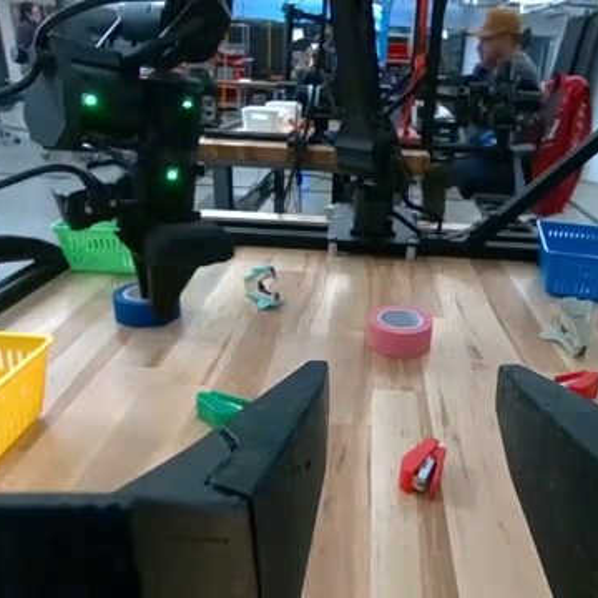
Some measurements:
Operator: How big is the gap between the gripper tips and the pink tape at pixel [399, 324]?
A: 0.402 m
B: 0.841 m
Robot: A
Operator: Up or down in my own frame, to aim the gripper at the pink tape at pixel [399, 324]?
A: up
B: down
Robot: B
